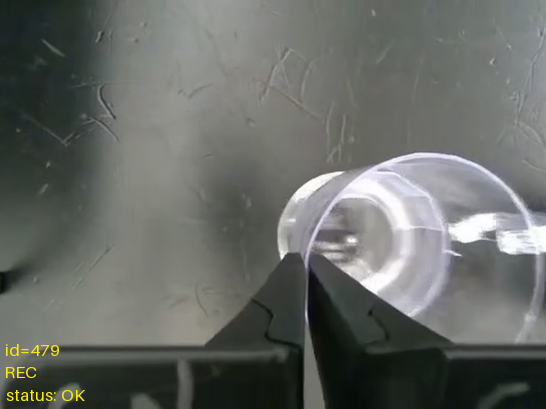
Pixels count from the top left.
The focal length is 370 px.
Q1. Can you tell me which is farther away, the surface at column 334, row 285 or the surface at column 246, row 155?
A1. the surface at column 246, row 155

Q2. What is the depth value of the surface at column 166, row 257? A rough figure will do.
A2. 19cm

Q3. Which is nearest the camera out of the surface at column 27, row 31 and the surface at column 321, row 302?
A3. the surface at column 321, row 302

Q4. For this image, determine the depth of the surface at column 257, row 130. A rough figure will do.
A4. 19cm

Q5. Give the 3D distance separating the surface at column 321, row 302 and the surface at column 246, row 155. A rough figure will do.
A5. 12cm

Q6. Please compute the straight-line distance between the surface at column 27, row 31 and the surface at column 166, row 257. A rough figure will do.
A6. 13cm

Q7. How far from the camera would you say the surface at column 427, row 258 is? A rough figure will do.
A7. 16cm

